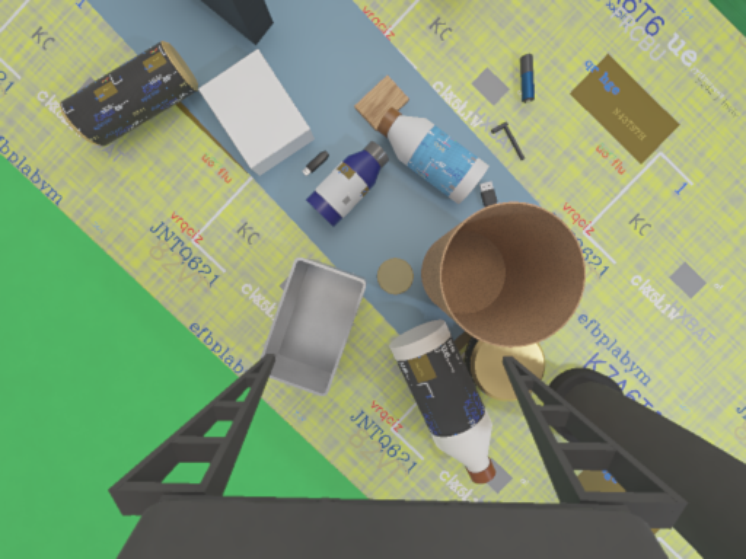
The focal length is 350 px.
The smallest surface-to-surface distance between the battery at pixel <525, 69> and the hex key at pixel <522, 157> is 1.1 in.
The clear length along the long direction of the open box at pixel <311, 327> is 4.7 in.
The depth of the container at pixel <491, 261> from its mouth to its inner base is 5.6 in.
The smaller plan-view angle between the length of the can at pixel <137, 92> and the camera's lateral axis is 30 deg.
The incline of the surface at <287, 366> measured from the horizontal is 89 deg.
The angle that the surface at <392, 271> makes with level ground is 0 deg.
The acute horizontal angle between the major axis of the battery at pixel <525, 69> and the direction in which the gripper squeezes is 86 deg.
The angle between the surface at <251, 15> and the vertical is 1 deg.
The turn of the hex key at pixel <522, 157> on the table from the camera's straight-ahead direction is 33 deg.
